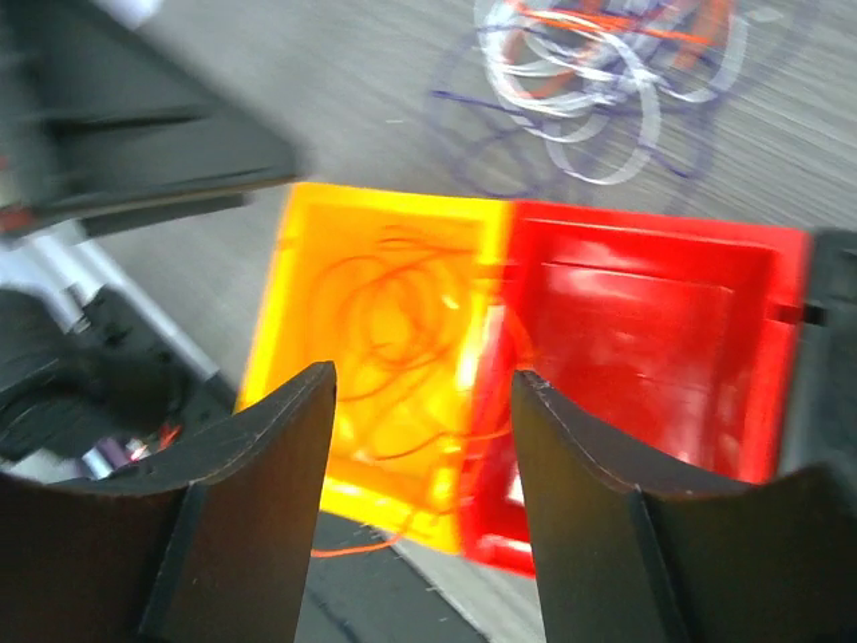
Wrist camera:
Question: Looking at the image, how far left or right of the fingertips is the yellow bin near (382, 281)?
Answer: Left 2.9 centimetres

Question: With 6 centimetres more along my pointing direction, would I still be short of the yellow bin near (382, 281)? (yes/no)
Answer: Yes

